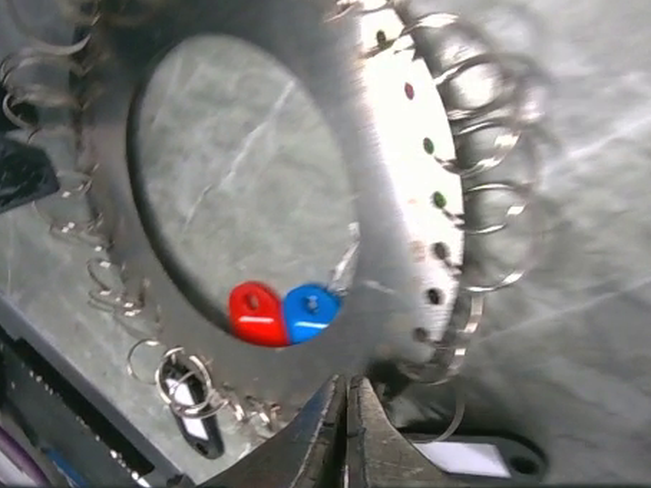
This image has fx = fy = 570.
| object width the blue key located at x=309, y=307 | 1.4 cm |
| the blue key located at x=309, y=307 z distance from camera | 16.5 cm |
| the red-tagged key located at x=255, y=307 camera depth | 17.5 cm |
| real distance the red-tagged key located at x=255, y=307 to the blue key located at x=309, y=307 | 2.0 cm |
